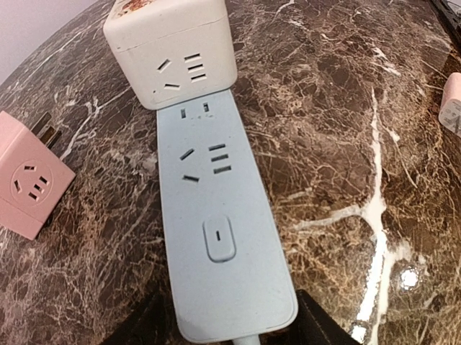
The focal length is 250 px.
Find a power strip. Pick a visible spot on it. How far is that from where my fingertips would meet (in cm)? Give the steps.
Where the fingertips would meet: at (230, 304), depth ≈ 9.2 cm
Power strip: at (233, 289), depth ≈ 8.1 cm
Ahead = object depth − fingertip depth = 8.1 − 9.2 = -1.1 cm
Right of the fingertips ≈ 0.1 cm
Down from the fingertips ≈ -1.3 cm
Total distance = √(ahead² + right² + down²) = √((-1.1)² + 0.1² + (-1.3)²) = 1.7 cm
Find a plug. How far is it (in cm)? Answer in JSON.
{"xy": [171, 47], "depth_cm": 10.1}
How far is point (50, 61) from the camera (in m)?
0.296
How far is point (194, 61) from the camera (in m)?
0.110
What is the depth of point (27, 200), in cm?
12.0
